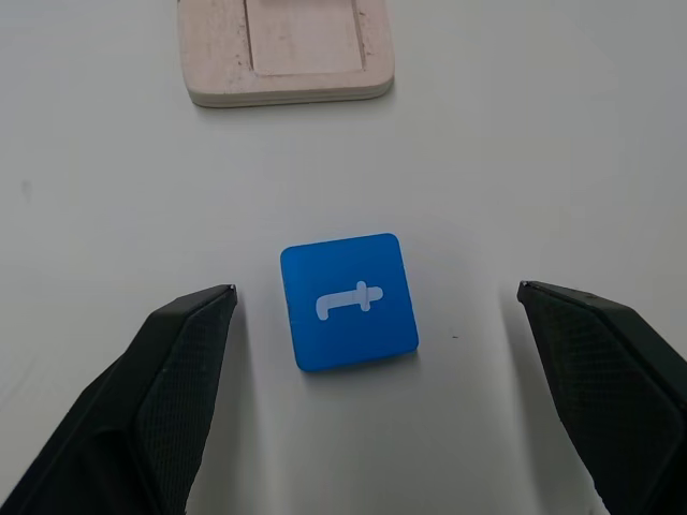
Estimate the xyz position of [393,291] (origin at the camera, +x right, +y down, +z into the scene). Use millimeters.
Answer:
(13, 8, 101)

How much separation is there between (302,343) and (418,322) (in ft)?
0.109

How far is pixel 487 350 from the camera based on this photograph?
0.373ft

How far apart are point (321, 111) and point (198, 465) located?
3.77 inches

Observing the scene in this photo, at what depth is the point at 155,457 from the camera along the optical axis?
0.198 ft

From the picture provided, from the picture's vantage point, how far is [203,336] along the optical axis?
0.260ft

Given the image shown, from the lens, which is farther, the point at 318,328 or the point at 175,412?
the point at 318,328

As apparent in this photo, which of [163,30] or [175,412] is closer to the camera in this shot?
[175,412]

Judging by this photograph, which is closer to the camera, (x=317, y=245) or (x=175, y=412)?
(x=175, y=412)

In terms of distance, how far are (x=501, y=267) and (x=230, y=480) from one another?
0.293 ft

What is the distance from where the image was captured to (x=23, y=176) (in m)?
0.107

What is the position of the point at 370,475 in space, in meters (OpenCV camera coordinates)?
(0.008, 0.053, 0.102)

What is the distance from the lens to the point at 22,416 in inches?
3.73

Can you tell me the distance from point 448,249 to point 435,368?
1.29 inches

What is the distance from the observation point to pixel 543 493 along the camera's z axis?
108 mm

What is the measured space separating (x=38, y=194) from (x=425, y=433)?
115 mm

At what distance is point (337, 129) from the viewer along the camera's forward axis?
0.406 feet

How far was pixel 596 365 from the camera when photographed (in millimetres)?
73

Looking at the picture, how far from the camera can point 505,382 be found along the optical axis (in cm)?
11.3

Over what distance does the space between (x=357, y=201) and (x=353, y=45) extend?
46 millimetres

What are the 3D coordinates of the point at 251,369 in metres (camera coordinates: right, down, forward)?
(-0.021, 0.027, 0.102)
